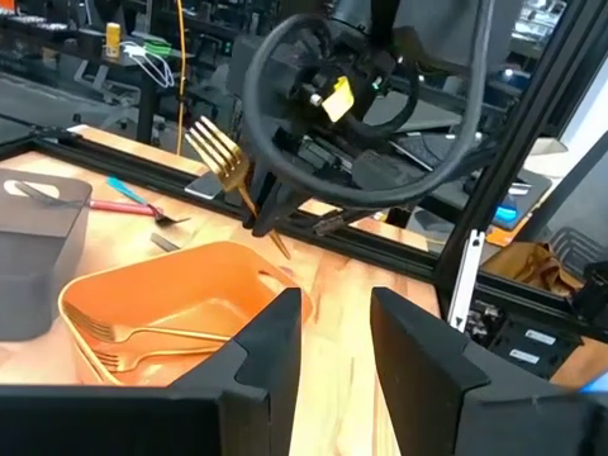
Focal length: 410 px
**Where does the gold fork near x=223, y=152 sit laterally compared with the fingertips?
A) 2.3 inches left B) 2.3 inches right**
A)

**Are the gripper fingertips closer than 30 inches to the orange bin near x=198, y=290?
A) No B) Yes**
B)

**how far in front of the tool tip is the gold fork near x=223, y=152, along the approach
A) 6.7 inches B) 11.8 inches C) 3.8 inches D) 2.1 inches**
A)

**How far above or below the gripper's pointing line does the gold fork near x=223, y=152 sit in the in-hand camera?**
0.5 inches up.

